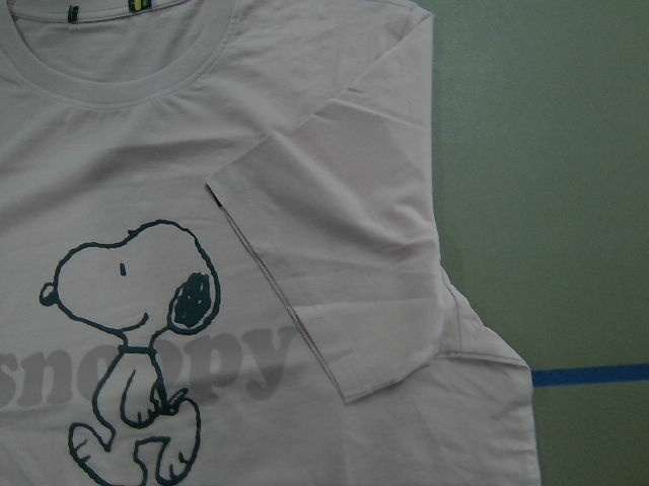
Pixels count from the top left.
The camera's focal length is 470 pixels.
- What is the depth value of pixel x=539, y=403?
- roughly 0.287 m
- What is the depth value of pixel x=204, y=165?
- roughly 0.321 m
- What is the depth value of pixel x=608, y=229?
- roughly 0.299 m
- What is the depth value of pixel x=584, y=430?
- roughly 0.283 m
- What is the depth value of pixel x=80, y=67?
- roughly 0.336 m
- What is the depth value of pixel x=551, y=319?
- roughly 0.293 m
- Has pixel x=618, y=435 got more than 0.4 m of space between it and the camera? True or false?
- false
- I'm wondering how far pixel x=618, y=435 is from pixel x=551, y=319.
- roughly 0.078 m
